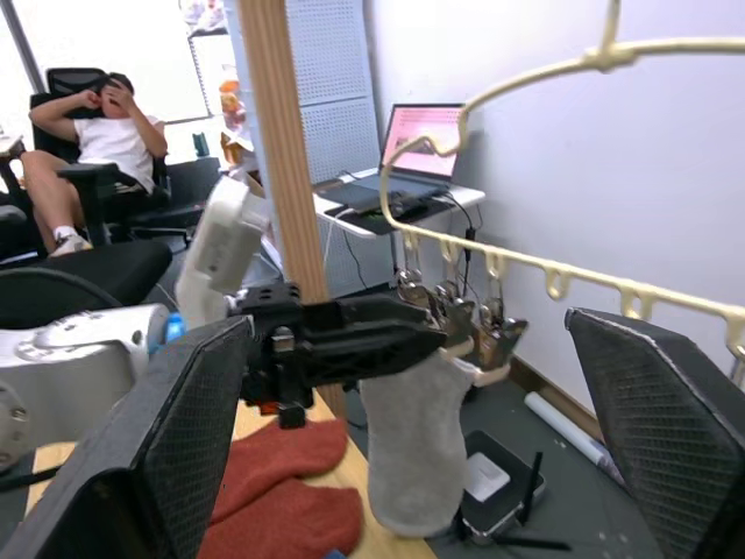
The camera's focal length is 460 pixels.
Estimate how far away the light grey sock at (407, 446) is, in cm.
34.7
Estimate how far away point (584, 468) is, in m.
1.044
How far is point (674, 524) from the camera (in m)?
0.070
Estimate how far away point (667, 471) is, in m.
0.071
